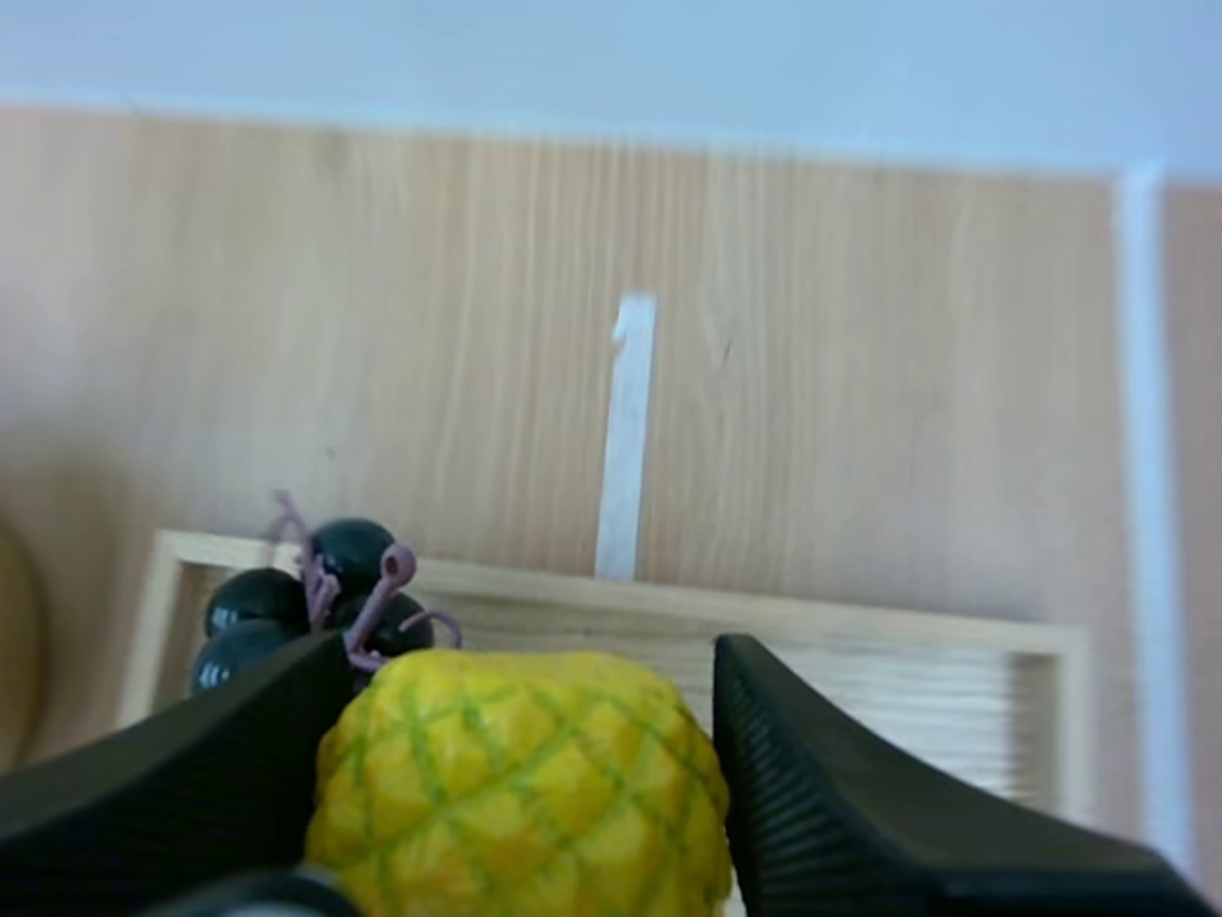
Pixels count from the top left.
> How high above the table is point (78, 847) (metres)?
It's 0.165 metres up.
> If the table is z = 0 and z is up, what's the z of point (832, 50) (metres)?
It's 0.045 metres up.
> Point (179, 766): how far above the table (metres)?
Its height is 0.152 metres.
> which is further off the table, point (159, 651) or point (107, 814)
It's point (107, 814).
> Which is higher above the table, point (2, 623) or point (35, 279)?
It's point (2, 623).
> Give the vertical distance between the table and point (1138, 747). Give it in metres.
Its height is 0.000 metres.
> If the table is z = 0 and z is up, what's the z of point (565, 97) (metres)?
Its height is 0.018 metres.
